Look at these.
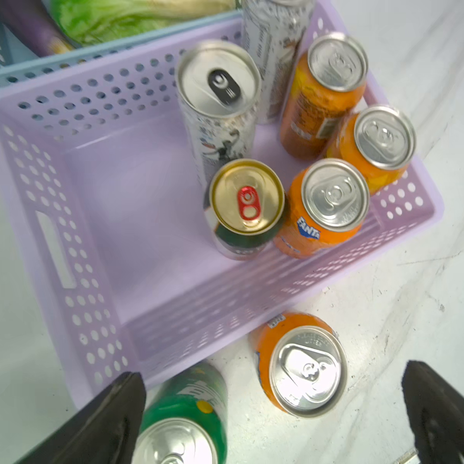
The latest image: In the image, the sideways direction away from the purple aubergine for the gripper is right.
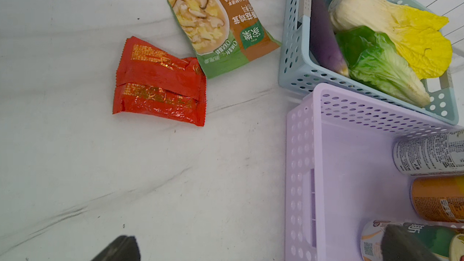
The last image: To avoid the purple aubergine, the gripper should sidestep left.
